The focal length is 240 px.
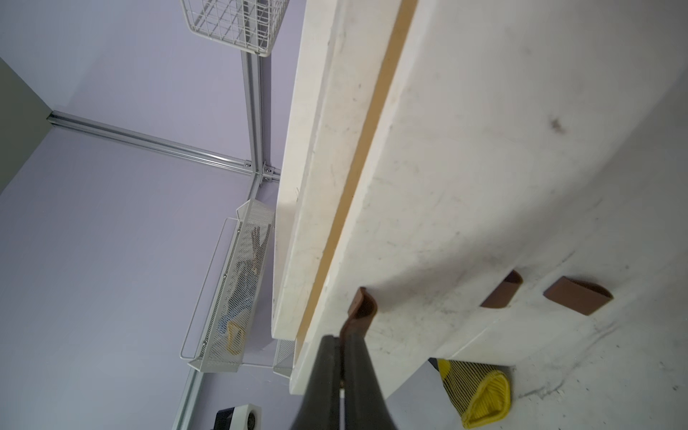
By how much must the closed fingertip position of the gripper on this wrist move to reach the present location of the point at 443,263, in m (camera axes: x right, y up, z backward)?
(0.041, 0.031, -0.002)

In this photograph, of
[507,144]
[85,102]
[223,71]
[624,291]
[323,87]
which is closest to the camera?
[507,144]

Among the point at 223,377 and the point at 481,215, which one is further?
the point at 223,377

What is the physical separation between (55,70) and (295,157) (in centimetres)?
65.9

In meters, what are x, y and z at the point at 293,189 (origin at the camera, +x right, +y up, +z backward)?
(-0.059, 0.026, -0.309)

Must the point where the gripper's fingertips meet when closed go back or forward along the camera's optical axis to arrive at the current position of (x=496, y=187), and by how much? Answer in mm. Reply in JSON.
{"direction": "back", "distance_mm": 23}

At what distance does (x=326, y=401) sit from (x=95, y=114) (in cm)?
89.2

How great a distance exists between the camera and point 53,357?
0.488 meters

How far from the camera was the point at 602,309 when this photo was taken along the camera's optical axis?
195 mm

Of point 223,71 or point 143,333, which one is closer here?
point 223,71

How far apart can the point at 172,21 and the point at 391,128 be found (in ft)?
1.759

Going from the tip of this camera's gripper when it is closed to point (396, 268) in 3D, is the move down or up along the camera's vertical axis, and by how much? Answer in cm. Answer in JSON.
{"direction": "up", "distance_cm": 2.8}

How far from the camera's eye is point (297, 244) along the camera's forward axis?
0.140 meters

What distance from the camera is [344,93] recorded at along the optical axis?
0.291 feet

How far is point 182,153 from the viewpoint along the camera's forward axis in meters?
0.675

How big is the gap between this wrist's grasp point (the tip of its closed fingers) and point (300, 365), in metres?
0.077

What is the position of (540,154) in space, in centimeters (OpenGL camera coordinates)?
(5.6, 1.4, -6.7)

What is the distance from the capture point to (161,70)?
49.3 centimetres

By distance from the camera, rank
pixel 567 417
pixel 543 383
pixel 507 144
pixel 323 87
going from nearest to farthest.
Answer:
pixel 507 144 < pixel 323 87 < pixel 567 417 < pixel 543 383

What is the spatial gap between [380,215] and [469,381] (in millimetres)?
288

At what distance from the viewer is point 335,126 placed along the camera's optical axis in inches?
3.77

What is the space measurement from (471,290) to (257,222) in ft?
1.732

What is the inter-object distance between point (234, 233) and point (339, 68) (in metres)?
0.627

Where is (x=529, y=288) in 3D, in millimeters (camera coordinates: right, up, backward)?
(134, -51, -170)

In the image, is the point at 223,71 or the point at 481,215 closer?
the point at 481,215

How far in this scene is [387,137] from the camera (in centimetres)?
6.6

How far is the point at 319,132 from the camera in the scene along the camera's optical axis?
3.83 inches
